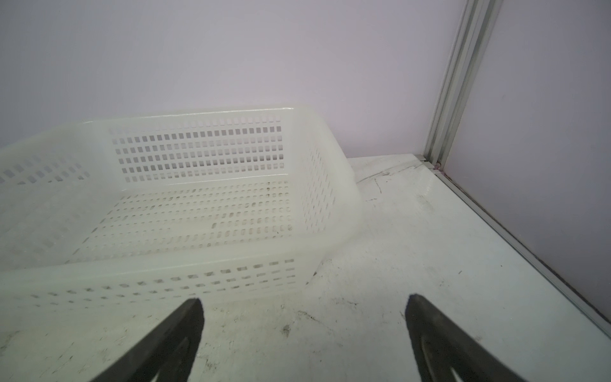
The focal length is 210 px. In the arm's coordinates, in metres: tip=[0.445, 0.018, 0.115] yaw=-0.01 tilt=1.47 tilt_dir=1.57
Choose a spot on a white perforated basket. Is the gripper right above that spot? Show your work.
White perforated basket: at (198, 281)
Going straight down, the gripper lands: below the image
Error right in the image ≈ -0.070 m
Error up in the image ≈ 0.037 m
Image right, in the arm's axes = (cos(yaw), sin(yaw)) = (cos(-0.01), sin(-0.01)) = (1.000, -0.010)
Image up, in the arm's axes = (-sin(yaw), cos(yaw)) = (0.010, 1.000)
Move = error right × image right + error up × image up = -0.070 × (1.000, -0.010) + 0.037 × (0.010, 1.000) = (-0.070, 0.038) m
Target = tip + move = (0.445, 0.018) + (-0.070, 0.038) = (0.375, 0.056) m
Length of the move = √((-0.070)² + 0.038²) = 0.080 m
Lined up (within 0.02 m)? 0.080 ≥ 0.02, so no
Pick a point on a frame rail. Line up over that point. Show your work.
Frame rail: at (527, 254)
Going straight down, the gripper lands: below the image
Error right in the image ≈ 0.252 m
Error up in the image ≈ 0.110 m
Image right, in the arm's axes = (cos(yaw), sin(yaw)) = (cos(-0.01), sin(-0.01)) = (1.000, -0.010)
Image up, in the arm's axes = (-sin(yaw), cos(yaw)) = (0.010, 1.000)
Move = error right × image right + error up × image up = 0.252 × (1.000, -0.010) + 0.110 × (0.010, 1.000) = (0.253, 0.107) m
Target = tip + move = (0.445, 0.018) + (0.253, 0.107) = (0.698, 0.125) m
Length of the move = √(0.253² + 0.107²) = 0.275 m
Lined up before moving (within 0.02 m)? 0.275 ≥ 0.02, so no
